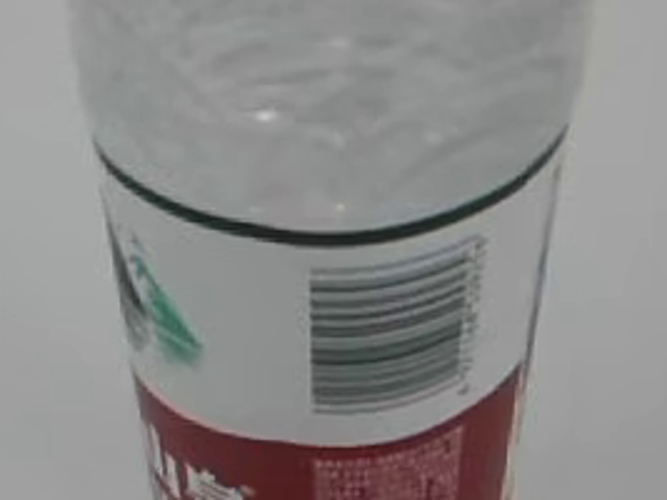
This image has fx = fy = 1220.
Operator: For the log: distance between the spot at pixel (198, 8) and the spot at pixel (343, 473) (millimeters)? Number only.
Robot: 69
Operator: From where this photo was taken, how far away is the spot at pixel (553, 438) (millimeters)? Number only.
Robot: 280
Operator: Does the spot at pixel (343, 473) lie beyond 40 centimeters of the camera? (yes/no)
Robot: no
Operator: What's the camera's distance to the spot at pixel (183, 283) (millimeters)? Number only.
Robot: 152
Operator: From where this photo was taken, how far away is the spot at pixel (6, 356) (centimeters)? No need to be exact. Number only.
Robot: 30
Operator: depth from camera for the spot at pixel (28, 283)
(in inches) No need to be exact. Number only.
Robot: 13
